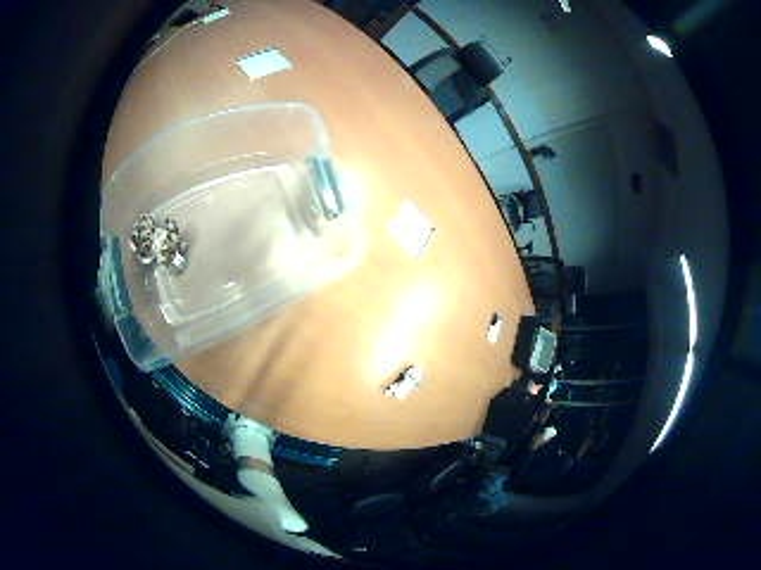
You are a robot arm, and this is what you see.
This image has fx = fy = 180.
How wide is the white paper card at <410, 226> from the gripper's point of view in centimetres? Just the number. 15.3
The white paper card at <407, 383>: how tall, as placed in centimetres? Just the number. 4.4
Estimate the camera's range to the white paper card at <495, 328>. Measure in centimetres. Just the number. 86.6
